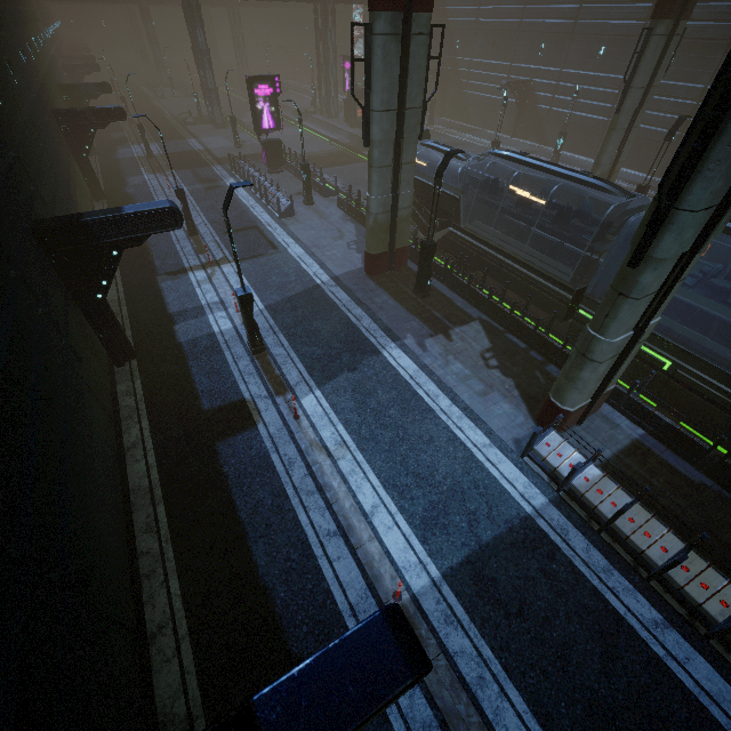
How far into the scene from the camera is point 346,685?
301cm

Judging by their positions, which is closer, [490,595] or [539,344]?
[490,595]

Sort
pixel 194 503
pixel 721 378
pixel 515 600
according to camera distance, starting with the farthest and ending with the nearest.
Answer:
pixel 721 378 → pixel 194 503 → pixel 515 600

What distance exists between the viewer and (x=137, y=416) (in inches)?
441

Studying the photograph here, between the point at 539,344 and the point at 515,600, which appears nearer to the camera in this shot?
the point at 515,600

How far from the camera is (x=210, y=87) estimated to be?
3712 cm

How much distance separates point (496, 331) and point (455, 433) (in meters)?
5.54

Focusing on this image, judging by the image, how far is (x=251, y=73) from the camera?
7881cm

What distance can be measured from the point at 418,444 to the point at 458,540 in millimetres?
2767

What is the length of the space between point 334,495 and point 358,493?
0.62 m

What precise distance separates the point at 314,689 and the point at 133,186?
32158 millimetres

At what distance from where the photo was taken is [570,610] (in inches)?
302

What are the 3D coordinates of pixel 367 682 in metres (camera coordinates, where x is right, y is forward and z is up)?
(0.01, 3.03, -2.63)

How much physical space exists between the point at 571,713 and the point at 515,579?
2.17 meters

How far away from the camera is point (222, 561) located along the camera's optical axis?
827 centimetres

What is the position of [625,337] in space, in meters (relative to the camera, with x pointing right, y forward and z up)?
(6.09, 8.57, 0.66)

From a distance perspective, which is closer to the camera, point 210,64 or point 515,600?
point 515,600

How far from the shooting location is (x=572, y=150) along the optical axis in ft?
113

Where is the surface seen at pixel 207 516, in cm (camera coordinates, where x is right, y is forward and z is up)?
(-389, 899, -372)

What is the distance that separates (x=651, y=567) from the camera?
8.15 metres

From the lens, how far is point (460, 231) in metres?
16.9

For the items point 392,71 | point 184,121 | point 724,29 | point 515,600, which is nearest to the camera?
point 515,600

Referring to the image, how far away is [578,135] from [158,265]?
37376 mm
